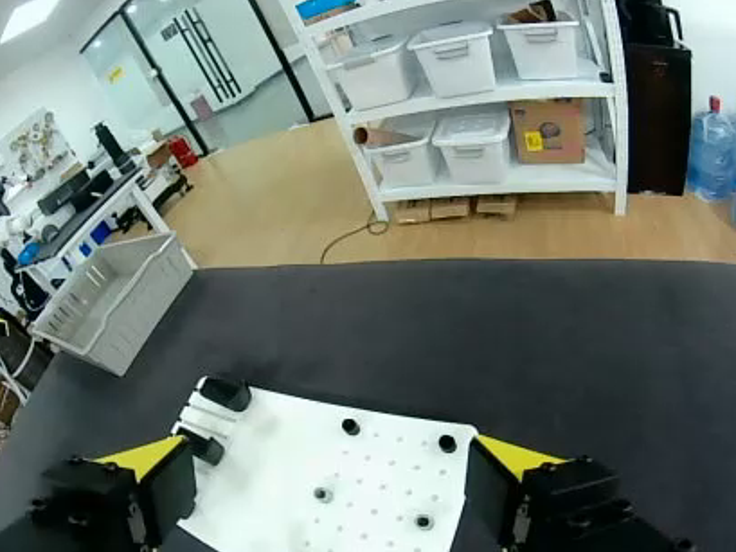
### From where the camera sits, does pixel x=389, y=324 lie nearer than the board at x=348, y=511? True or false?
False.

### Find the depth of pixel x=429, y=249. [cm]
163.3 centimeters.

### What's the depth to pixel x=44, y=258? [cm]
141.5 centimeters.

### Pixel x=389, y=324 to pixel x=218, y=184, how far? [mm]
3329 millimeters.

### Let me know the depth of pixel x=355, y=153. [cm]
162.9 centimeters.

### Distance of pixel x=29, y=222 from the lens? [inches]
49.7 inches.

